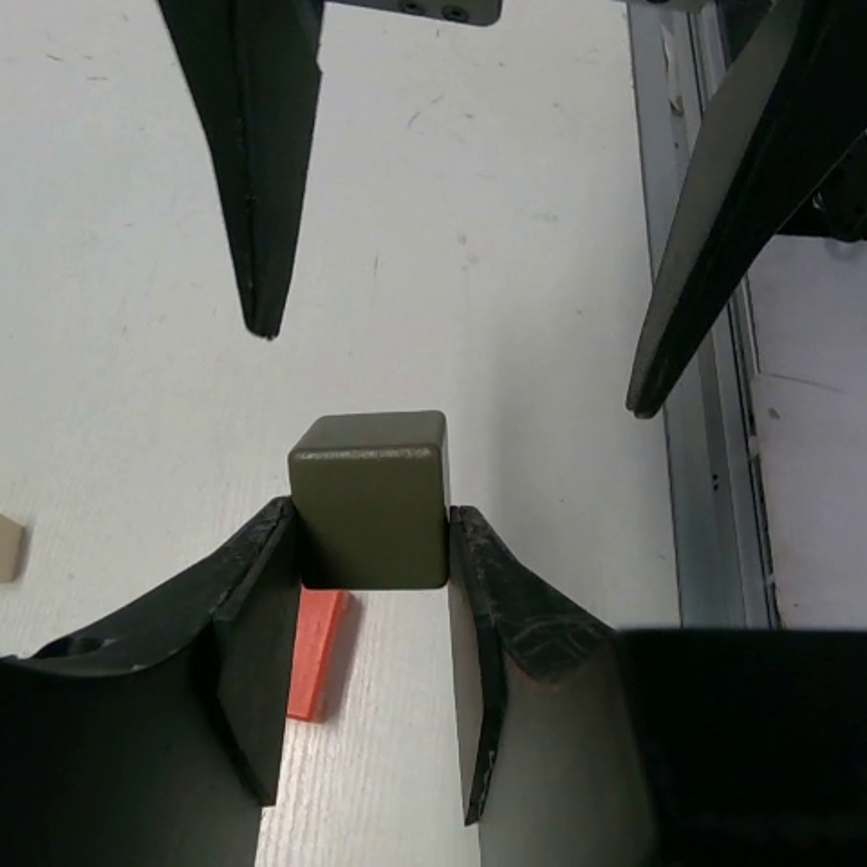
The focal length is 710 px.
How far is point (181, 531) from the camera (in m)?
0.354
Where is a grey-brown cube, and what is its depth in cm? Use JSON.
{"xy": [369, 474], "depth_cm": 13.4}
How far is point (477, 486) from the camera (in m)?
0.353
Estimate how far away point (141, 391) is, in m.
0.389
